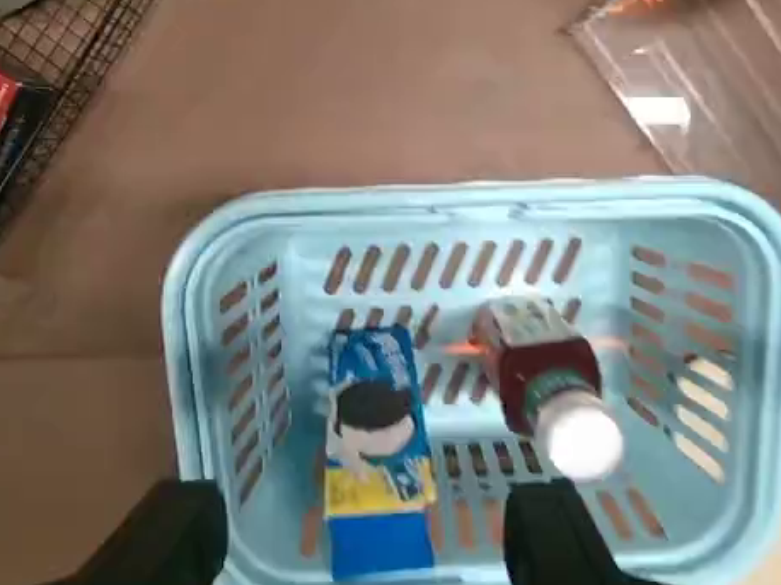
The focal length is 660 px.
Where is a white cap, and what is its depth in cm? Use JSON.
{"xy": [577, 435], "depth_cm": 31.7}
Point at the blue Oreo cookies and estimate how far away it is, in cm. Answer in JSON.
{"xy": [376, 425], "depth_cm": 39.6}
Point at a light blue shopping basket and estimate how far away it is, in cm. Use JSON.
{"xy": [263, 539], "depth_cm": 38.2}
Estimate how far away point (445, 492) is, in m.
0.45
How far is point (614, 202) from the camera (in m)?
0.32
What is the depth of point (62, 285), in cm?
49.7
